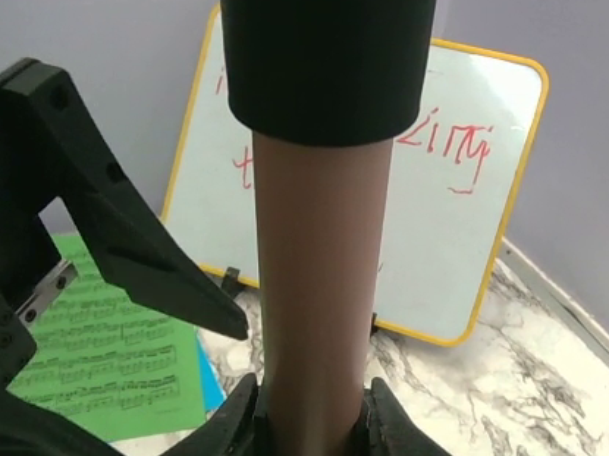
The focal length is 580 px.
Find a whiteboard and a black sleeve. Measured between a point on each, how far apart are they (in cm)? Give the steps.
Whiteboard: at (460, 160), depth ≈ 54.4 cm
Black sleeve: at (326, 31), depth ≈ 6.7 cm
Difference across the image ≈ 15.6 cm
Depth difference = 54.4 - 6.7 = 47.7 cm
Total distance = √(difference across the image² + depth difference²) = √(15.6² + 47.7²) = 50.2 cm
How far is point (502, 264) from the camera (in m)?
0.706
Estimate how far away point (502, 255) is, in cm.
73.0
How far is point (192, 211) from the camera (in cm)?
60.9
